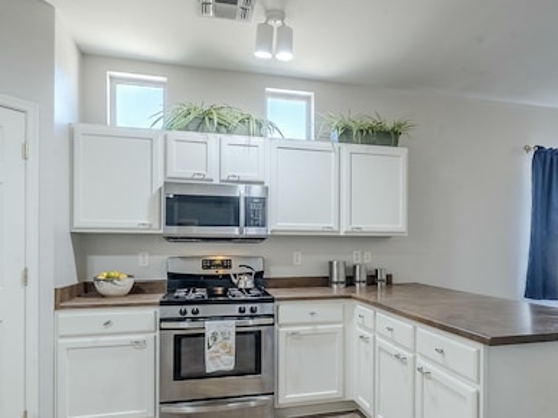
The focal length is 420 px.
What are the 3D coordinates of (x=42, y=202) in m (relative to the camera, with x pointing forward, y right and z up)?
(2.84, -1.47, 0.03)

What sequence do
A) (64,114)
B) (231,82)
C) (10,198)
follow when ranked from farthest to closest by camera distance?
(231,82), (64,114), (10,198)

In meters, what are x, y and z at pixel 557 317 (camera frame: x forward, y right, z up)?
(1.97, 1.40, -0.55)

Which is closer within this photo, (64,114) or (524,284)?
(64,114)

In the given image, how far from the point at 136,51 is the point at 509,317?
3268 mm

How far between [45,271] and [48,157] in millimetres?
730

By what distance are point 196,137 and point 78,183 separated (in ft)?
2.95

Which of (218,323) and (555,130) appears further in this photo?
(555,130)

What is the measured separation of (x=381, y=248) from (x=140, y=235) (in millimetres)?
2137

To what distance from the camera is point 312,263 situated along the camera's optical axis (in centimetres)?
384

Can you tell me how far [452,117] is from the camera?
4202 mm

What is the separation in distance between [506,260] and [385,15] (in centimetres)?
280

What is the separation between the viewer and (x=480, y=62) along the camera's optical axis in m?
3.43

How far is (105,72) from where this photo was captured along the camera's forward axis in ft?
12.1

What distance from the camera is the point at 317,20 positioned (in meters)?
2.96

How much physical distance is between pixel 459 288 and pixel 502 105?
1.96 m

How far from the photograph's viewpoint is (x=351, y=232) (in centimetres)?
355

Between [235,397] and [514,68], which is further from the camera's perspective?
[514,68]

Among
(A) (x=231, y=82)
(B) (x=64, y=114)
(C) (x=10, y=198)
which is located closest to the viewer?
(C) (x=10, y=198)

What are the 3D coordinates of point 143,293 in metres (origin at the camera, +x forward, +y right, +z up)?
(3.49, -1.08, -0.69)

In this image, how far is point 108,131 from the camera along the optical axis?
328 centimetres

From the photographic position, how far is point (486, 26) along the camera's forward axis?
2881 millimetres

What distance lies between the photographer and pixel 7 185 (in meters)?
2.68
